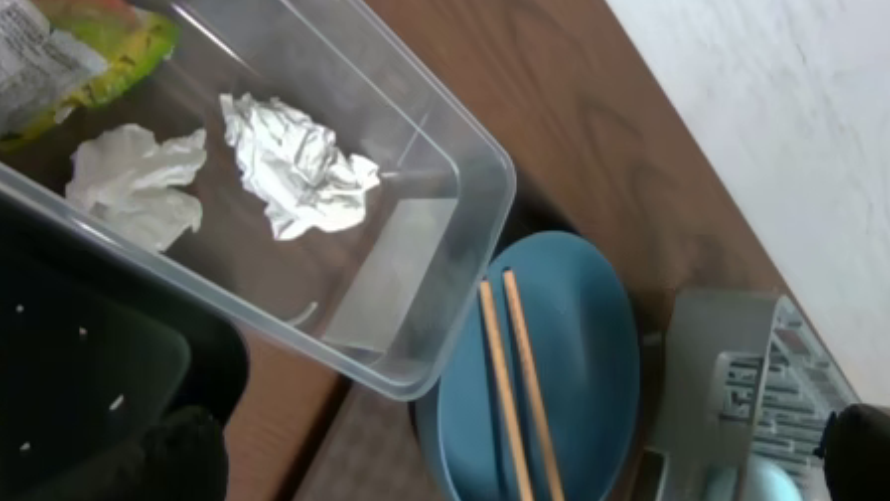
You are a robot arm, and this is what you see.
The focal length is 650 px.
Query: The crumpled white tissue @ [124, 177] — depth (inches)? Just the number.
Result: 10.2
